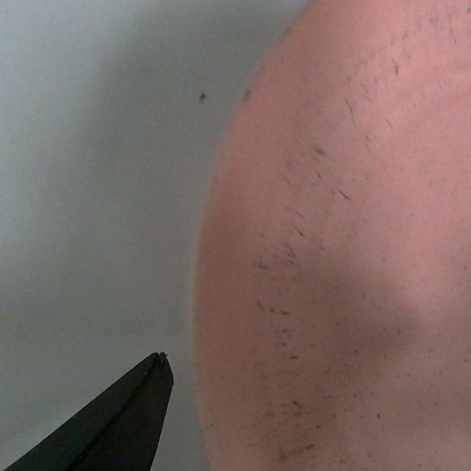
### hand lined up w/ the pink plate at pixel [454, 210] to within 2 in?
yes

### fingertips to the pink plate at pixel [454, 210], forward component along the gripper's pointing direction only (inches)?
1.7

